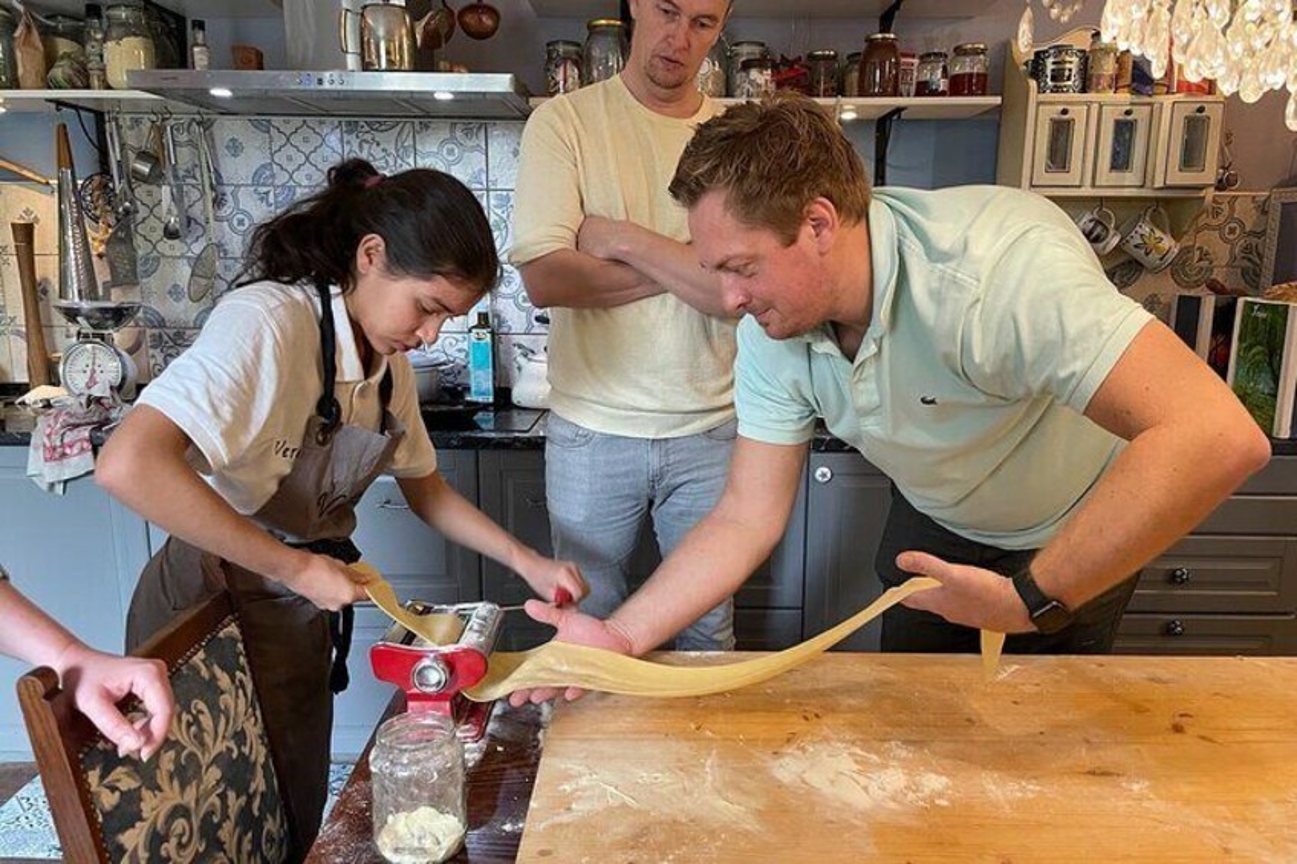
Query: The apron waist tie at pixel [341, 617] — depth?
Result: Depth: 5.8 ft.
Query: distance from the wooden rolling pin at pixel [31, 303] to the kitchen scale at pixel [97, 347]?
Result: It comes to 1.1 ft.
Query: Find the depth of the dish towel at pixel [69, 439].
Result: It's 7.6 ft away.
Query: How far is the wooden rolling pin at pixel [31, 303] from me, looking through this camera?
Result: I'd estimate 8.8 ft.
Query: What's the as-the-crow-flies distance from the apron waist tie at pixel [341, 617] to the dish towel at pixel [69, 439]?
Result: Roughly 2.8 ft in a straight line.
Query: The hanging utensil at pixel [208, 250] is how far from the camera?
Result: 8.9 ft or so.
